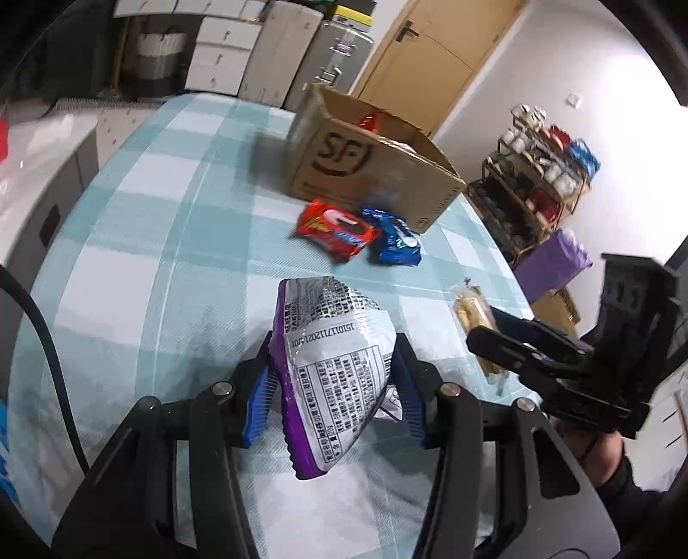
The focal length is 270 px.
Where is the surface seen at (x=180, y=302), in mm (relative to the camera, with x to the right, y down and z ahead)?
(-125, 25, 186)

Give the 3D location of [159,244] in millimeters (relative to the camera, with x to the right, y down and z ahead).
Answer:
(-162, -25, 205)

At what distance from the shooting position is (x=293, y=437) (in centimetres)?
8.0

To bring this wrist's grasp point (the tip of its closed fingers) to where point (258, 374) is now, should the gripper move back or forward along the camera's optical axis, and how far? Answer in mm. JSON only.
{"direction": "back", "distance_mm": 49}

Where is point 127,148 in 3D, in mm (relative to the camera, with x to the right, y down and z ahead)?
(-284, -169, 249)

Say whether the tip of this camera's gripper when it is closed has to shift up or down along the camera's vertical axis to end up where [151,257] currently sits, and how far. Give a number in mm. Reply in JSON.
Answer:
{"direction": "up", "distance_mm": 47}

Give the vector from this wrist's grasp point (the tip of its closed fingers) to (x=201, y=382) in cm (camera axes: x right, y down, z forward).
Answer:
(-9.6, 4.5, 2.9)

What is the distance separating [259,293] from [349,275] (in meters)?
0.104

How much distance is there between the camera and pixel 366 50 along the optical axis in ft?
4.186

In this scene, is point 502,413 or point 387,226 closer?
point 502,413

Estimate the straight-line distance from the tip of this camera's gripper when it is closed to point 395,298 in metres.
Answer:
0.181

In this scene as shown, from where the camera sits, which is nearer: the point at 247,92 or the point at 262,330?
the point at 262,330

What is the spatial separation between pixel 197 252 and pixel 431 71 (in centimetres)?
285.9

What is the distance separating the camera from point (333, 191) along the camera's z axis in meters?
0.323

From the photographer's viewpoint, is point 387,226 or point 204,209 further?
point 387,226

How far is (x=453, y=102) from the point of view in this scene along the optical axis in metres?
2.330

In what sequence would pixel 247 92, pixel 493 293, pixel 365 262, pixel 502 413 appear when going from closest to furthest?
pixel 502 413
pixel 365 262
pixel 493 293
pixel 247 92

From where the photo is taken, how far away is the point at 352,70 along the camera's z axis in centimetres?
137.7

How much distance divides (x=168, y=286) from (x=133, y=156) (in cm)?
21.3

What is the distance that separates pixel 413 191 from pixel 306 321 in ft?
0.955

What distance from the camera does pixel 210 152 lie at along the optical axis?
317 mm

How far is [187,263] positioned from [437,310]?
0.291 meters

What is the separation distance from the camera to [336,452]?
0.079 meters

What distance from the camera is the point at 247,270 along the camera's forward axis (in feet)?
0.771

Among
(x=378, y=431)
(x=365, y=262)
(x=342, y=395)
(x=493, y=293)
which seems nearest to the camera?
(x=342, y=395)

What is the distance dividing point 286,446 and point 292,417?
108 millimetres

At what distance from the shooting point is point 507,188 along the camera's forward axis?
1.671 metres
